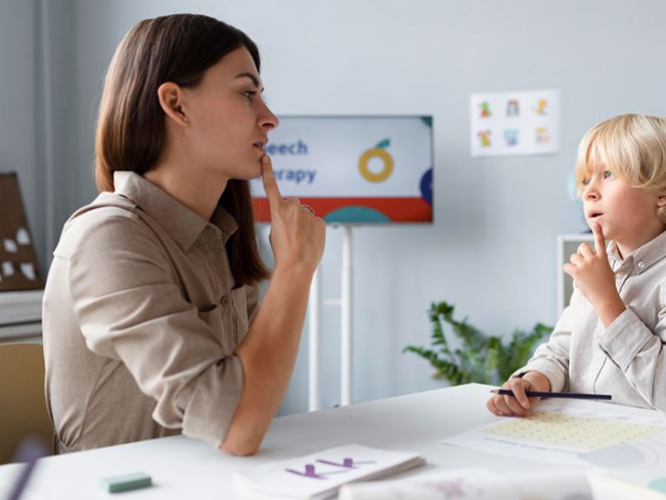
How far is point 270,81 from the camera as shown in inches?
166

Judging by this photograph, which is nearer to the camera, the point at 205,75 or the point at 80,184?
the point at 205,75

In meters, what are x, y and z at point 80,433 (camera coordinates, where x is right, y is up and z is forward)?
(-0.37, -0.27, 1.39)

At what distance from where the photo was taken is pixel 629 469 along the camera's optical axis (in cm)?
100

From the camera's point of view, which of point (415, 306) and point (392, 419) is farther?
point (415, 306)

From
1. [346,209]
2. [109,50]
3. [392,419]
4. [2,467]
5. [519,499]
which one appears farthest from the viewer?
[109,50]

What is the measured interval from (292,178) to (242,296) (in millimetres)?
2092

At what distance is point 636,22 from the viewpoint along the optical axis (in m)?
3.55

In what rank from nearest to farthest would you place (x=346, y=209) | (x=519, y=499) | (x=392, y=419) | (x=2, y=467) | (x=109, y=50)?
(x=519, y=499), (x=2, y=467), (x=392, y=419), (x=346, y=209), (x=109, y=50)

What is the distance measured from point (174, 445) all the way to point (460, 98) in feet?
9.51

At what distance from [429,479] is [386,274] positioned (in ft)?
10.4

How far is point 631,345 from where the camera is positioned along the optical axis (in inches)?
55.5

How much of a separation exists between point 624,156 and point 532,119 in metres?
2.16

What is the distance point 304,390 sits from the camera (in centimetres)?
421

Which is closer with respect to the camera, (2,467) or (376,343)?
(2,467)

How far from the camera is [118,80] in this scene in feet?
4.78

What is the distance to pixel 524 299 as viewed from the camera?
3781 mm

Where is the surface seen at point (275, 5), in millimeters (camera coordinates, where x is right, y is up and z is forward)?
(-257, 1097, 4216)

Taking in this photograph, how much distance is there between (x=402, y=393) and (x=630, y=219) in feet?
8.16

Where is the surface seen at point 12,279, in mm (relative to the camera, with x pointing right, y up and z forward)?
(-1387, -128, 4164)

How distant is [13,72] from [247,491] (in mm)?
3860

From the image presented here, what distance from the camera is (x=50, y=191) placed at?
15.0 feet

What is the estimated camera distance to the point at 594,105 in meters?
3.61
